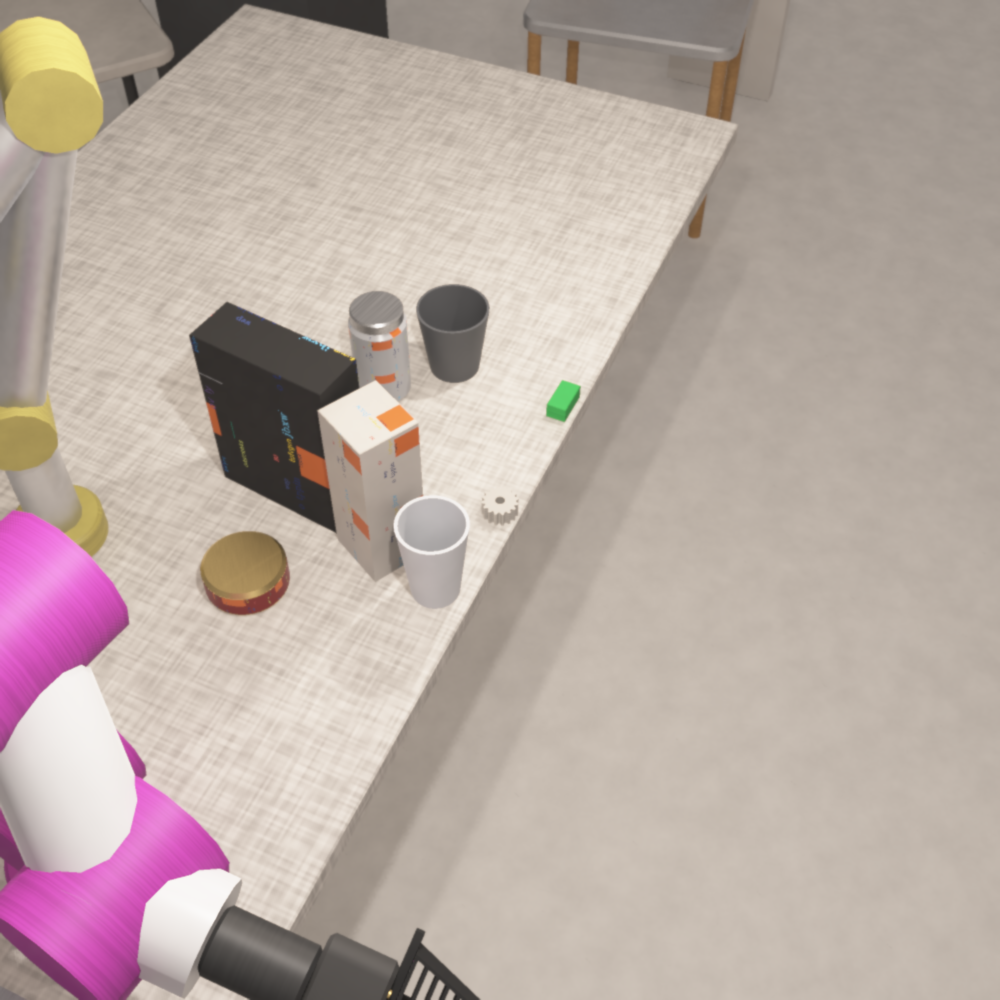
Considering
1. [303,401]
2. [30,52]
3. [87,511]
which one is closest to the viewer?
[30,52]

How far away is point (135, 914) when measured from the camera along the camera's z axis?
0.724m

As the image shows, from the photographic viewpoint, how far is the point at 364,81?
6.036ft

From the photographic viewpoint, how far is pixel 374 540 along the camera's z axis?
120.3 cm

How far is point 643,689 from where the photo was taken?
201.9 cm

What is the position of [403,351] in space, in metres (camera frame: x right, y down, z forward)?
(-0.106, -0.163, 1.362)

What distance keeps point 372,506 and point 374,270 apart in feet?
1.630

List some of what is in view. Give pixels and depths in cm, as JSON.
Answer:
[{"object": "box", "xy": [370, 473], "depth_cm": 113.1}, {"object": "gear", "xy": [500, 506], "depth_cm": 129.2}]

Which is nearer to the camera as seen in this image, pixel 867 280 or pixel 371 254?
pixel 371 254

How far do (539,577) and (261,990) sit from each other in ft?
4.755

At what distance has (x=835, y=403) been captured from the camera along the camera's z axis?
243.8 cm

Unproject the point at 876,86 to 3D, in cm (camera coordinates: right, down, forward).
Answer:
(96.0, -105.5, 316.3)

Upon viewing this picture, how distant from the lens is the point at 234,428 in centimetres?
125.6

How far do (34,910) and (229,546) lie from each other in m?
0.560

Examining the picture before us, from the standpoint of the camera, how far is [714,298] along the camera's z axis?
8.650 feet

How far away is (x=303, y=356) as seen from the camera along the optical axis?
3.812ft

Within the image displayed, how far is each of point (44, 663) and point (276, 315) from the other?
86.4cm

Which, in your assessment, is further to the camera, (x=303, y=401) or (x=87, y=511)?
(x=87, y=511)
